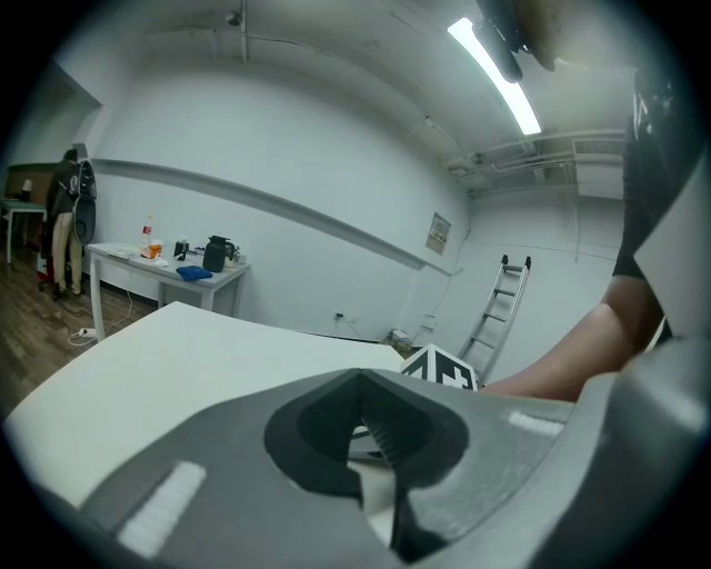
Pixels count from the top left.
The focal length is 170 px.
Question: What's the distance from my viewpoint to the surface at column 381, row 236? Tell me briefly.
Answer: Roughly 6.5 feet from the viewpoint.

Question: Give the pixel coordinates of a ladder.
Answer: column 493, row 306

